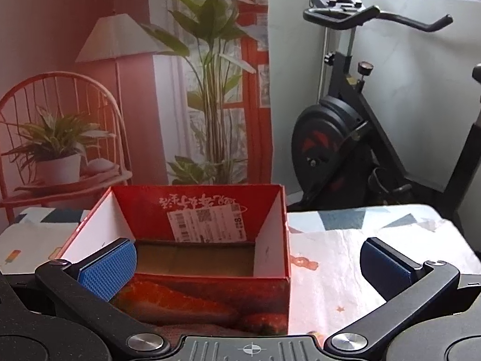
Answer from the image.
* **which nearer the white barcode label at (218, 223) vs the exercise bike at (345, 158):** the white barcode label
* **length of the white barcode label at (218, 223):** 13.1 cm
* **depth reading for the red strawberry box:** 61.9 cm
